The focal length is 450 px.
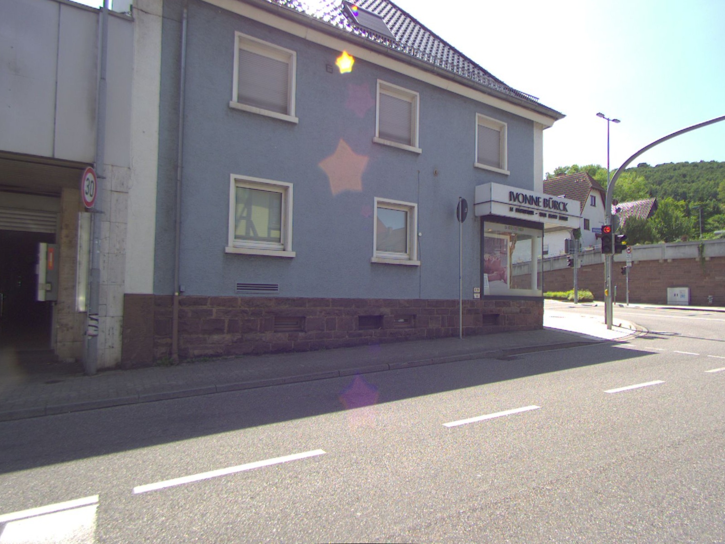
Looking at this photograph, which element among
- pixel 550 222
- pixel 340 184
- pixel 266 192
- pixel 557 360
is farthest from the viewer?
pixel 550 222

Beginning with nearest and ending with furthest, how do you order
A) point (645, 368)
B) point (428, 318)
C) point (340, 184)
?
point (645, 368) → point (340, 184) → point (428, 318)

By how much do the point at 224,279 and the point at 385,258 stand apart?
3752 mm

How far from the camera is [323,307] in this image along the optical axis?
377 inches

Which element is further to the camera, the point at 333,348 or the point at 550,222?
the point at 550,222

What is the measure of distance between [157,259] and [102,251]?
0.83 metres

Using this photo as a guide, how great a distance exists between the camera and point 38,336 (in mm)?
10807

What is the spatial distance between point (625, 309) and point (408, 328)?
686 inches

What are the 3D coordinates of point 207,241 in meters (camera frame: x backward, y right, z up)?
(-8.37, -2.89, 0.54)

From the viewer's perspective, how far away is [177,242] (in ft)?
26.6

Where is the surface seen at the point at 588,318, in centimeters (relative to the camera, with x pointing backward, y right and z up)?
(-1627, 834, -163)

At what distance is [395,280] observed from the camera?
10.7 meters

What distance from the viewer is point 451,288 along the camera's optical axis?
38.3 feet

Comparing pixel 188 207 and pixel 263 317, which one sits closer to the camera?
pixel 188 207

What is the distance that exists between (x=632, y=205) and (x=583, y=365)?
7011 centimetres

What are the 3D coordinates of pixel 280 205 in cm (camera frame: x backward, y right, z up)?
(-937, -171, 134)

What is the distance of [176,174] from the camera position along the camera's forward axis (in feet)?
26.3

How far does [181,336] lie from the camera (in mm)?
8060

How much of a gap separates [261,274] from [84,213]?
3124 millimetres

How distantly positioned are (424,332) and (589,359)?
3797mm

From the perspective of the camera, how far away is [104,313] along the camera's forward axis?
24.4 ft

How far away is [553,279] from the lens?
144 ft

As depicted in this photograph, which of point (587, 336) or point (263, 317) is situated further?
point (587, 336)
